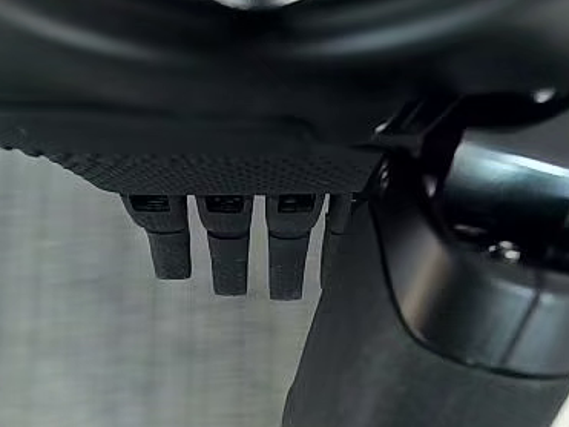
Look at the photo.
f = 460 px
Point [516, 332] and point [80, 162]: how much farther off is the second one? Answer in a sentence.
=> That's about 2.5 centimeters.
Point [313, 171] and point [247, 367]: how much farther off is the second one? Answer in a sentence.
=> That's about 46.6 centimeters.
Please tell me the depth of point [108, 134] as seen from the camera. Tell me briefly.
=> 6.4 centimeters, roughly.
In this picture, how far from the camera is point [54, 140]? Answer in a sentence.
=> I'd say 6.5 centimeters.
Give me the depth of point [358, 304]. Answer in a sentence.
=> It's roughly 6.3 centimeters from the lens.
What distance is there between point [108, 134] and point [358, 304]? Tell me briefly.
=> Around 4.1 centimeters.
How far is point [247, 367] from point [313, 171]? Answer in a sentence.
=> That's roughly 50.7 centimeters.
